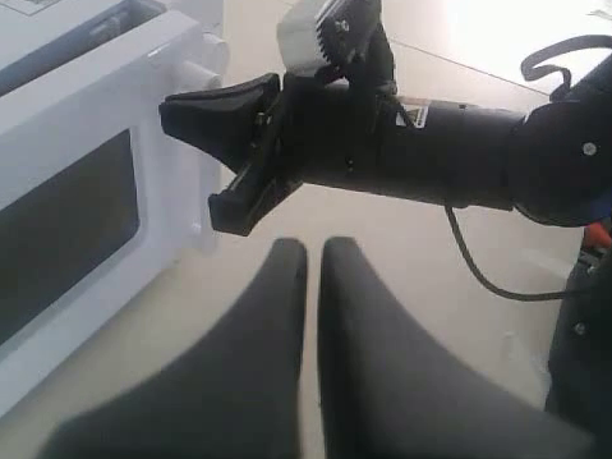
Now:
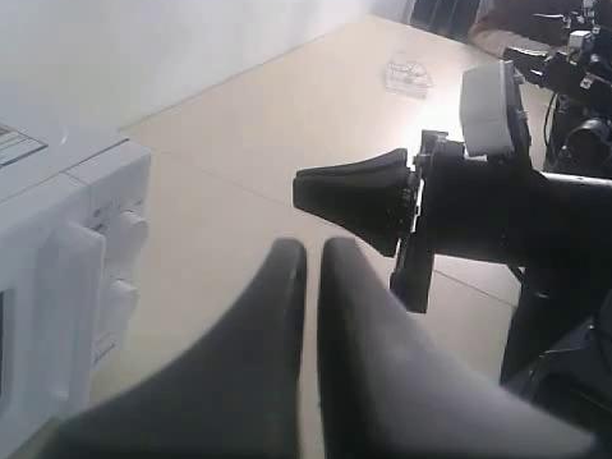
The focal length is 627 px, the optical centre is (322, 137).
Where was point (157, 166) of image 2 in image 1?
[231, 0]
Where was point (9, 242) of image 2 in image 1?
[96, 62]
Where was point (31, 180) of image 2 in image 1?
[107, 3]
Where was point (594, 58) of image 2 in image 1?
out of view
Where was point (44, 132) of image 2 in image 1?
out of view
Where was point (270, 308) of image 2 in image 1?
on the gripper
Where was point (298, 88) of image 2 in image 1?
out of view
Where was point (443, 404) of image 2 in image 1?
on the gripper
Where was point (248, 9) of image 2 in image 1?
out of view
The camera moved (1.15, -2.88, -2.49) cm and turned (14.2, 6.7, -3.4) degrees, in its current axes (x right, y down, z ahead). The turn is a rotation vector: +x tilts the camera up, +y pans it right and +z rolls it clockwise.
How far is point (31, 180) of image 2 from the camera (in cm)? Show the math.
In image 1: (107, 3)
Lens distortion: small
Without the rotation = (107, 3) rotated by (-14.2, -6.7, 3.4) degrees = (32, 143)
Disparity in y = 143 − 180 = -37 px
Pixels from centre = 143 − 137 = 6 px
Depth = (focal length × move down − pixels from centre × move ahead) ÷ disparity = (627 × (-2.88) − 6 × (-2.49)) ÷ (-37) = (-1805.76 − (-14.94)) ÷ (-37) = -1790.82 ÷ (-37) = 48.4 cm
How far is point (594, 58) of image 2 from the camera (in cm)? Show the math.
In image 1: out of view, so can't triangulate
Depth by eye ≈ 117.0 cm
